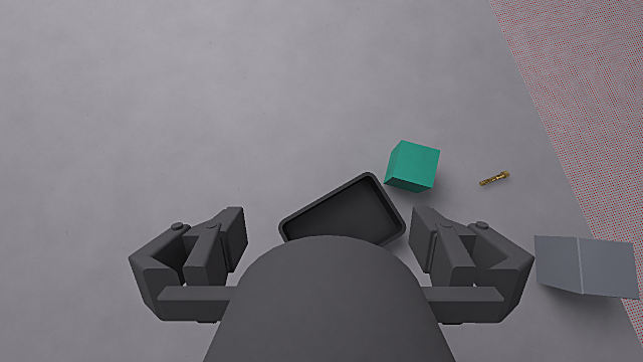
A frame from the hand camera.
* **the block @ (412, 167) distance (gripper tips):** 198 millimeters
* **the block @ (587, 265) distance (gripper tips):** 312 millimeters
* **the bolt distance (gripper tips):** 305 millimeters
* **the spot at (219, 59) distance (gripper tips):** 359 millimeters
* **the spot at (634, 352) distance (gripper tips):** 445 millimeters
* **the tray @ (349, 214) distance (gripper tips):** 202 millimeters
